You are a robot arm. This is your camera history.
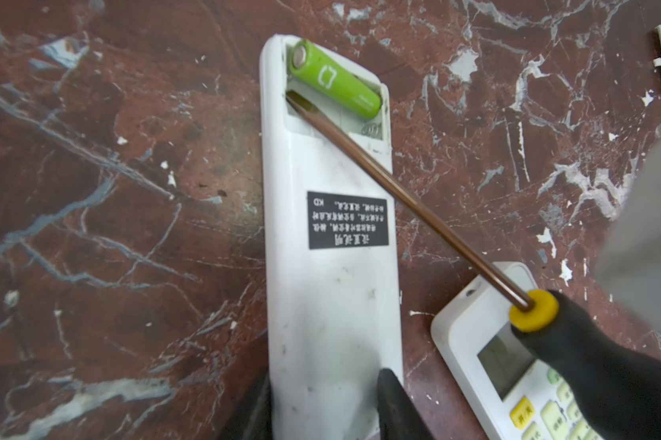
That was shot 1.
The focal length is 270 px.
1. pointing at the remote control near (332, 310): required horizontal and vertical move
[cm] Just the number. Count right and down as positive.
0.2, -2.9
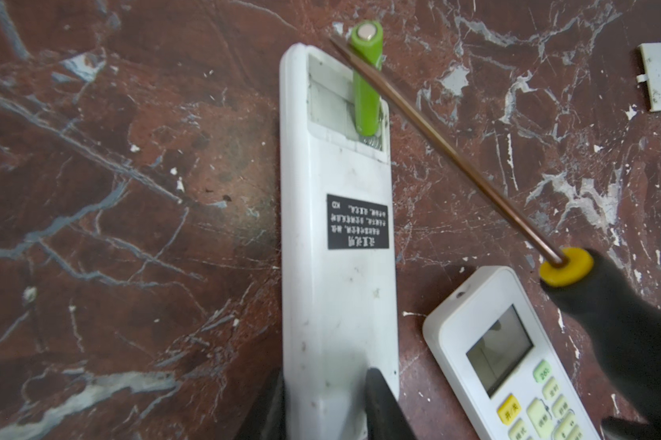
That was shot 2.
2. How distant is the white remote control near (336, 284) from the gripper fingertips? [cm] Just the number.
3.6
